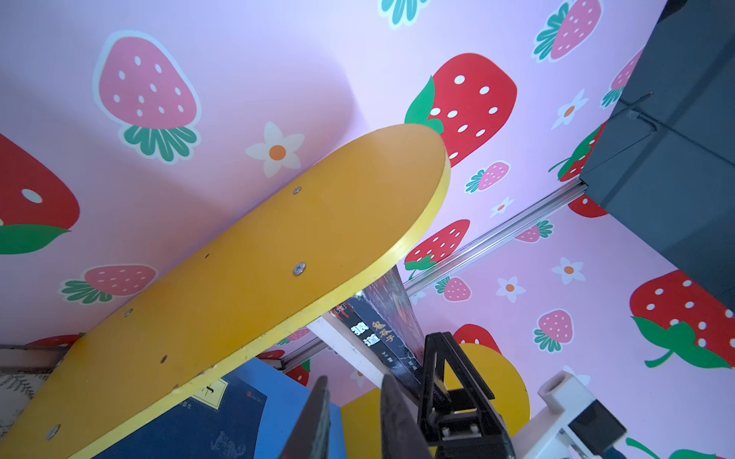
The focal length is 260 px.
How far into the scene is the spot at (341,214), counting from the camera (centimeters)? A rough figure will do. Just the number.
20
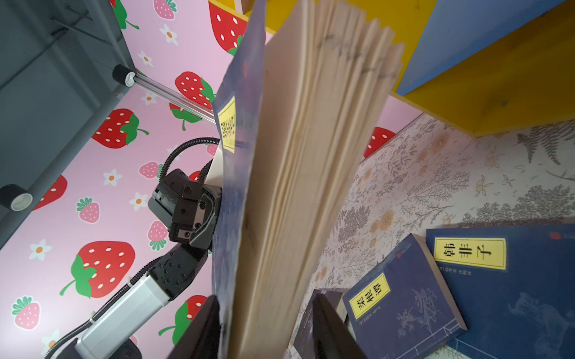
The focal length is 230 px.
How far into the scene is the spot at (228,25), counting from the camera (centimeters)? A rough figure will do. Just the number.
61
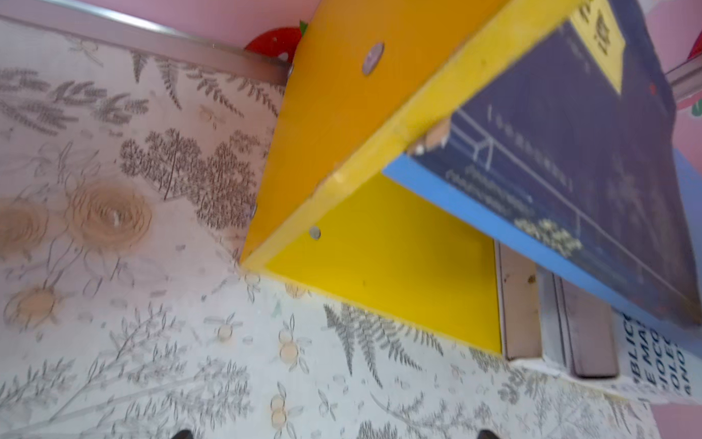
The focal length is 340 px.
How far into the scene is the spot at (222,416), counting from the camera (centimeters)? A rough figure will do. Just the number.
18
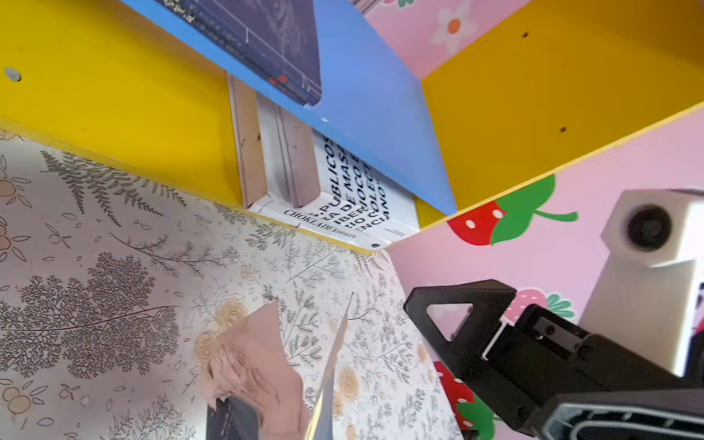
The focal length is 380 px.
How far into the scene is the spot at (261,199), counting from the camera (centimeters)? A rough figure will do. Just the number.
38
